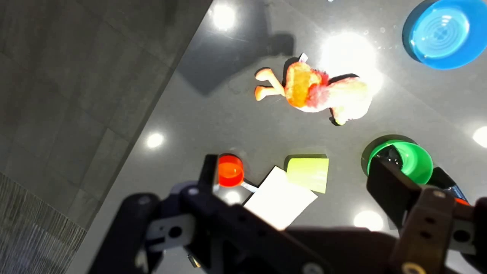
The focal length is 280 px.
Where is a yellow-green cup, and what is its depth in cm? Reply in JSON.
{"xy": [310, 171], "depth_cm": 60.1}
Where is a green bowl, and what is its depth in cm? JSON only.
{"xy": [418, 161], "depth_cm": 57.7}
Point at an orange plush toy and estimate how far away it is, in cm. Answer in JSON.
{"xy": [301, 90], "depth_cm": 53.0}
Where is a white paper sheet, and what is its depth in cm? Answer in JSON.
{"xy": [282, 199], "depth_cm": 69.8}
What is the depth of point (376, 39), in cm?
54.3
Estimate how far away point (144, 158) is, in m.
0.748
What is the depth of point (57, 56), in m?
1.751
